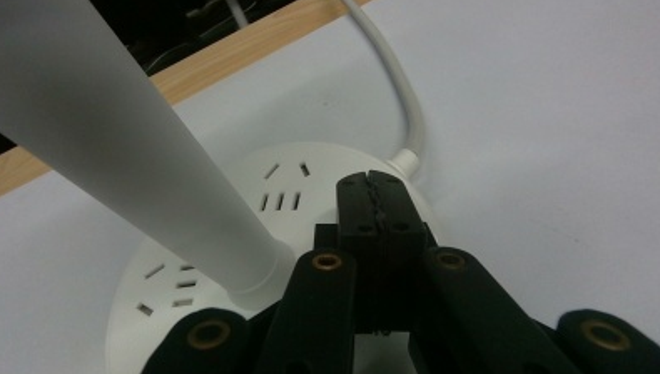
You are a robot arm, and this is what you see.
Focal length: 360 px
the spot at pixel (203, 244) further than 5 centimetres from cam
yes

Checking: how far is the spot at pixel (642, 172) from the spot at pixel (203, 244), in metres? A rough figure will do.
0.16 metres

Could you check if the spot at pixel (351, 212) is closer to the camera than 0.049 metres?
no

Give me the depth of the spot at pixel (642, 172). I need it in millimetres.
134 millimetres

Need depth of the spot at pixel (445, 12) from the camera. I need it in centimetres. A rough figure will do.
23 centimetres

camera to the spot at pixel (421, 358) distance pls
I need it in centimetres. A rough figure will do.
7 centimetres

